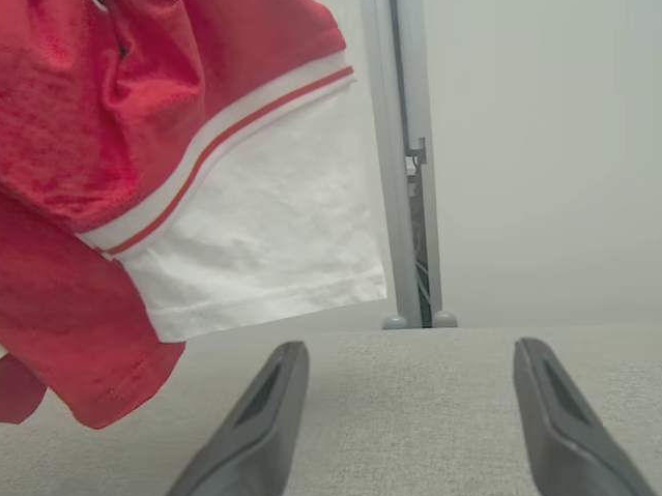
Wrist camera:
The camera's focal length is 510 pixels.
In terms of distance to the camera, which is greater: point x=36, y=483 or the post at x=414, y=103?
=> the post at x=414, y=103
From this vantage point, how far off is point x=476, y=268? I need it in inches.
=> roughly 28.3 inches
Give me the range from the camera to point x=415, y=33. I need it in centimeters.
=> roughly 65.5 centimeters
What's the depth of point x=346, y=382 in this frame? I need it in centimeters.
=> roughly 37.2 centimeters
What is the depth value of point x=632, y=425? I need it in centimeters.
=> roughly 27.3 centimeters
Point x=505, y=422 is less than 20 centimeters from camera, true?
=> no
